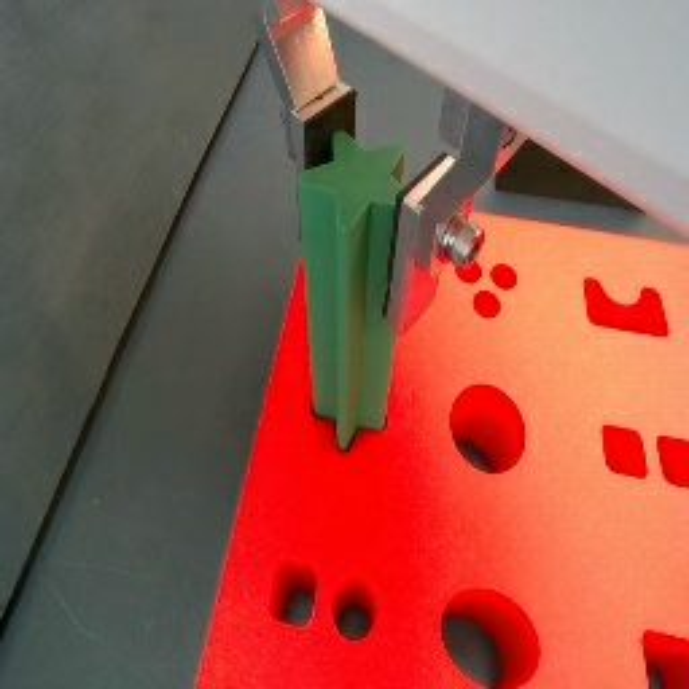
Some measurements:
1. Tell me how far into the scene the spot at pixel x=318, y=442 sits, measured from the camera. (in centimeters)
20.3 cm
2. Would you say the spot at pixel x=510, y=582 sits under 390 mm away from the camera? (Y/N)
Y
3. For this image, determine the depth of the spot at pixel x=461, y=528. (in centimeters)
18.3 cm
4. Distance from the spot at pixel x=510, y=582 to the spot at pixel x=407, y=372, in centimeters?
8.5 cm
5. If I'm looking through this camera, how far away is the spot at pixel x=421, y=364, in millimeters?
219 mm
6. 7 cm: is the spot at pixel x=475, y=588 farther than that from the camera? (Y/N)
Y
